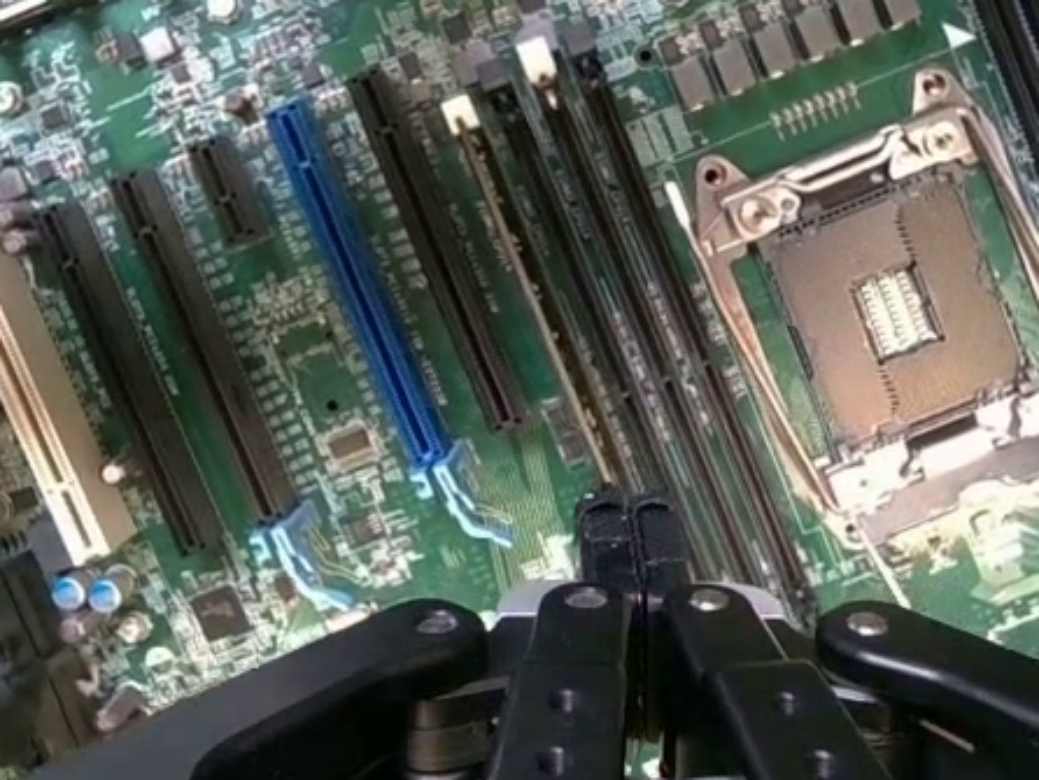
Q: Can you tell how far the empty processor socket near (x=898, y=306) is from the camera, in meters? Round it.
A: Somewhere near 0.22 m.
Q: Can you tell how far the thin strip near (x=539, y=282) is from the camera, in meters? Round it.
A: Somewhere near 0.22 m.
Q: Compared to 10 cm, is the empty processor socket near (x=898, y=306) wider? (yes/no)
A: no
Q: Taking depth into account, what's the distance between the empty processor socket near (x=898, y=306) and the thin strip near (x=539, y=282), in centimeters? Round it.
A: About 9 cm apart.
